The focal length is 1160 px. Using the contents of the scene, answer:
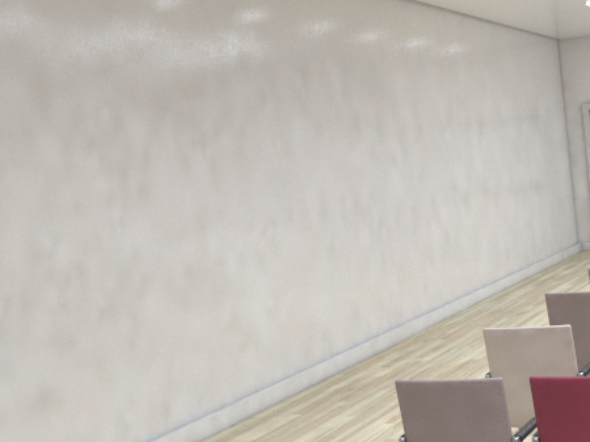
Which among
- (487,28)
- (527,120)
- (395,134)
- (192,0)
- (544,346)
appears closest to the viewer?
(544,346)

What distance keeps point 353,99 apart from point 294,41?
126 centimetres

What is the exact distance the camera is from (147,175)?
25.6 ft

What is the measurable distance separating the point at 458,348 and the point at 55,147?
4.96 meters

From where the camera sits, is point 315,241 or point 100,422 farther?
point 315,241

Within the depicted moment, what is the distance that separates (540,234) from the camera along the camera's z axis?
16.9m

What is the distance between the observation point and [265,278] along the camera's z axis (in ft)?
30.1

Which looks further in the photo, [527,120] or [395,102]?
[527,120]

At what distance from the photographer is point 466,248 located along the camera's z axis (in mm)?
13691

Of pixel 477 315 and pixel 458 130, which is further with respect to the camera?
pixel 458 130

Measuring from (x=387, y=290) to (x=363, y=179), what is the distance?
1.16 m

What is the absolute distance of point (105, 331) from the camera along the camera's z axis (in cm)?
730

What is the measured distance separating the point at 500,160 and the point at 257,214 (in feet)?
22.5

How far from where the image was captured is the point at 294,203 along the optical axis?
9718 millimetres

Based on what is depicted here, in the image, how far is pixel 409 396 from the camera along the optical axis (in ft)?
15.2

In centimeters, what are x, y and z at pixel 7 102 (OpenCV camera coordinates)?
(-160, -66, 661)

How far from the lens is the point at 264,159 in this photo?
9.30m

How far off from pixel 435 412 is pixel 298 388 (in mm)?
4895

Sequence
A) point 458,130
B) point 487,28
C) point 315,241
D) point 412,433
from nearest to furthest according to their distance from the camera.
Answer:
point 412,433 → point 315,241 → point 458,130 → point 487,28

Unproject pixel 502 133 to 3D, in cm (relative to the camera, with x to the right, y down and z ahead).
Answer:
(280, -118, 1547)

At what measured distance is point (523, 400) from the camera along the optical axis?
574cm

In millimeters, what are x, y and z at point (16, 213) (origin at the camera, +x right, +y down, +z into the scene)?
(-1543, -49, 6628)

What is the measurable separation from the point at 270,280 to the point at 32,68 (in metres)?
3.08
